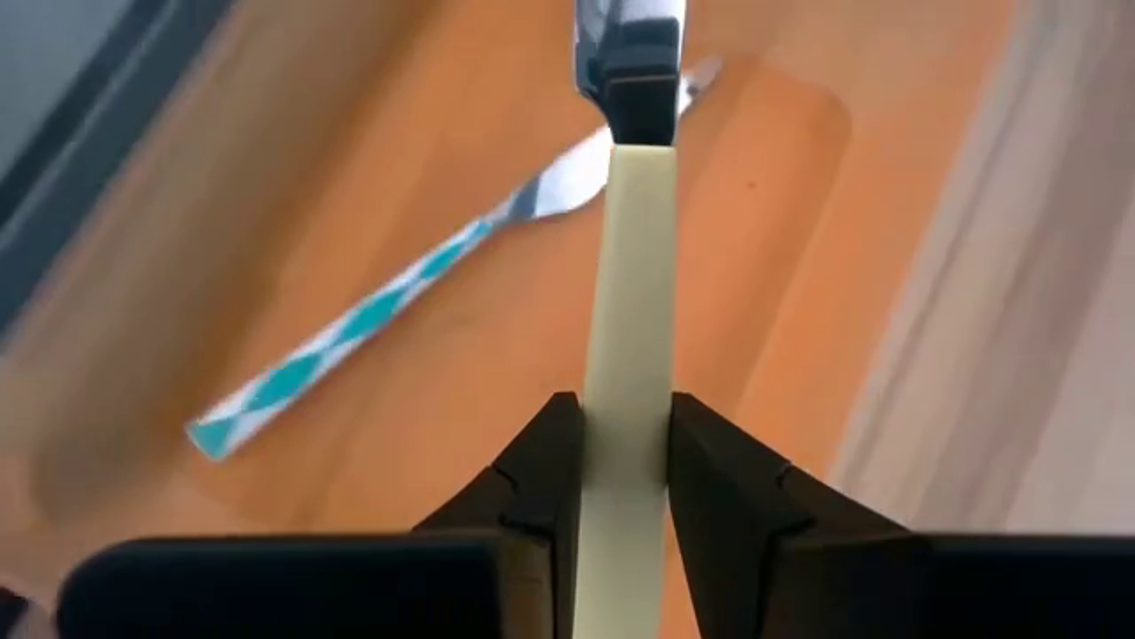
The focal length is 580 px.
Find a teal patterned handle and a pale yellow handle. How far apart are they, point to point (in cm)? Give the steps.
Teal patterned handle: at (226, 426), depth ≈ 18.4 cm
Pale yellow handle: at (628, 382), depth ≈ 9.4 cm
Offset across the image ≈ 12.3 cm
Depth offset = 18.4 − 9.4 = 9.0 cm
Straight-line distance = √(offset across the image² + depth offset²) = √(12.3² + 9.0²) = 15.2 cm
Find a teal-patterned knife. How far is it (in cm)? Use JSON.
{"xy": [564, 187], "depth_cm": 20.6}
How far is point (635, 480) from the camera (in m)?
0.093
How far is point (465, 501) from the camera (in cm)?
6.6
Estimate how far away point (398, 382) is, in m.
0.198
